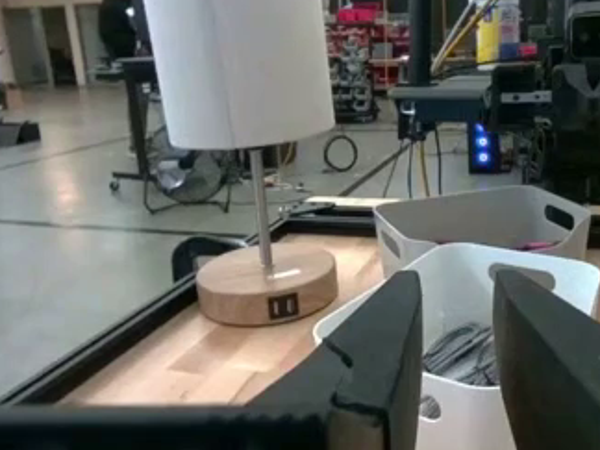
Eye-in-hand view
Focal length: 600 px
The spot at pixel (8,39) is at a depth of 632.3 centimeters.
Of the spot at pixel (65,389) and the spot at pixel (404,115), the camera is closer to the spot at pixel (65,389).
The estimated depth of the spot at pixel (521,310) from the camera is 8.3 centimeters.
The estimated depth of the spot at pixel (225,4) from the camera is 48.3 centimeters.
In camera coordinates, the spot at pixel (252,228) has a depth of 362.6 centimeters.
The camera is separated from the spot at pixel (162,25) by 50.9 centimeters.
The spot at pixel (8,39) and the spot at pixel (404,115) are 617.2 centimeters apart.
